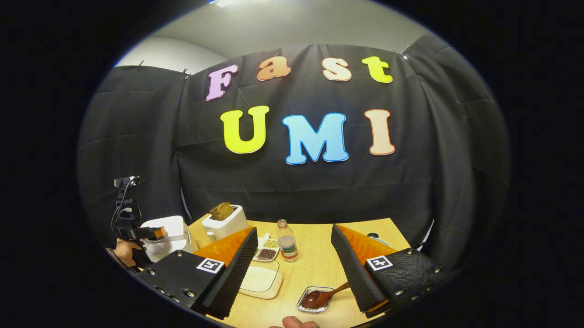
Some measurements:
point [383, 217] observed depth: 67.5 centimeters
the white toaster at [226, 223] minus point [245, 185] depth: -34.7 centimeters
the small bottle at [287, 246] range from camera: 37.7 centimeters
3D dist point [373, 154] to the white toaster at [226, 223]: 74.9 centimeters
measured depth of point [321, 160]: 71.6 centimeters
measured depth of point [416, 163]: 60.5 centimeters
